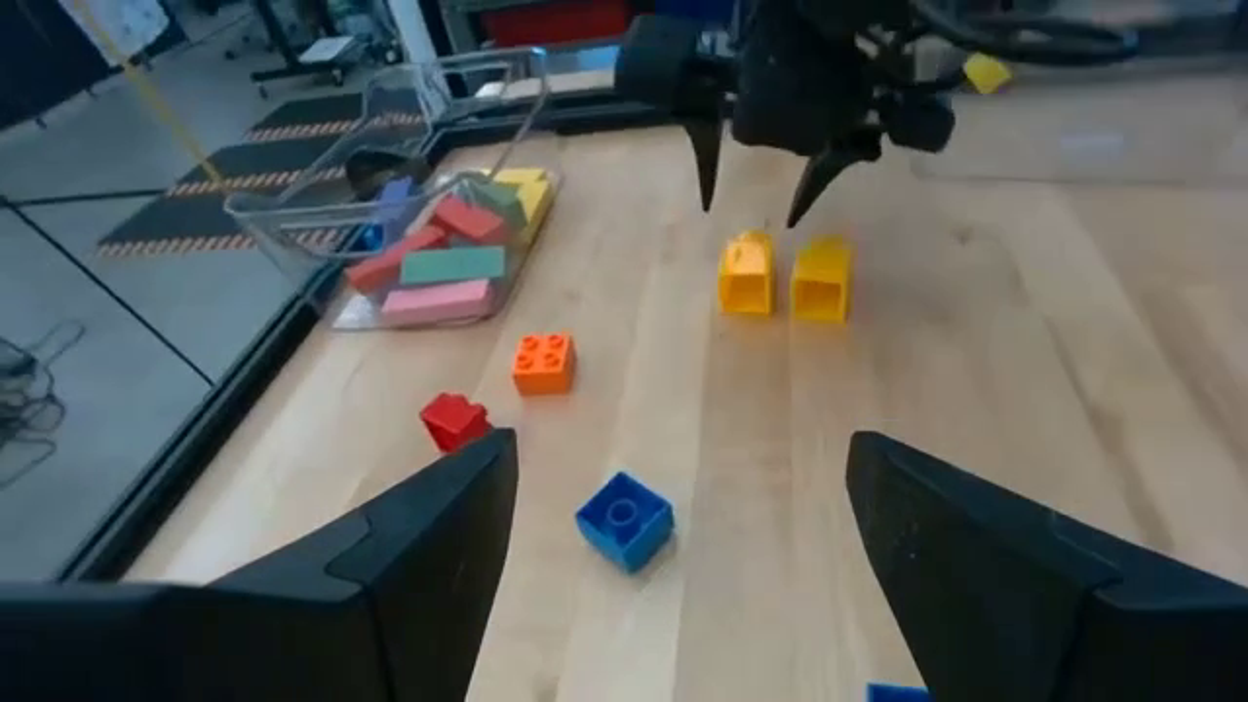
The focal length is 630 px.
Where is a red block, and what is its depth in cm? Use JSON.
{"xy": [453, 418], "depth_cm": 33.2}
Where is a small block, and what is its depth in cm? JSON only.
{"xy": [474, 262], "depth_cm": 44.9}
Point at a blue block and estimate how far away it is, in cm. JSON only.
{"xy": [626, 519], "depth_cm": 29.1}
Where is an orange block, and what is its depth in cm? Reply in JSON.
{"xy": [543, 367], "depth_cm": 36.8}
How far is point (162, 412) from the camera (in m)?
1.82
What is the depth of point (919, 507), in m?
0.09
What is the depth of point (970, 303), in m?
0.37
